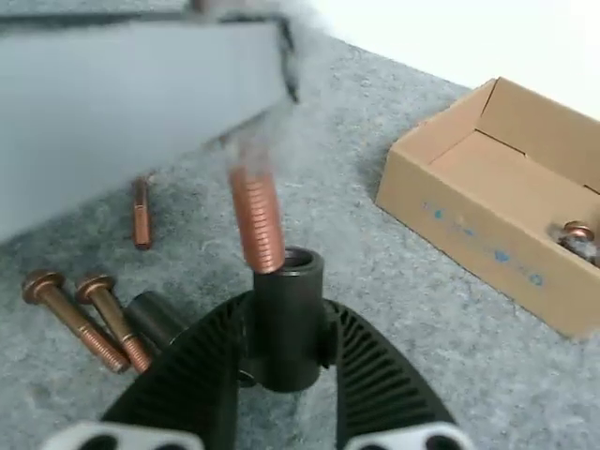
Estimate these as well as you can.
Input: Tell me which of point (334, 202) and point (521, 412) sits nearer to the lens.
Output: point (521, 412)
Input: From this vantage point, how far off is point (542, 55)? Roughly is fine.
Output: roughly 39 cm
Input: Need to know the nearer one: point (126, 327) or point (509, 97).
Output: point (126, 327)
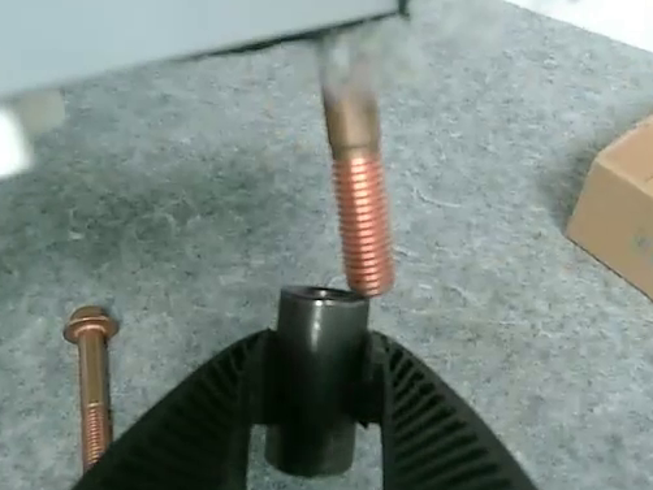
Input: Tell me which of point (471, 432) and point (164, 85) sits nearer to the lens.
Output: point (471, 432)
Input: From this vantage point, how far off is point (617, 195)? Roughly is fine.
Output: roughly 26 cm
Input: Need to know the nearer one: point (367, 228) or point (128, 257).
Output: point (367, 228)
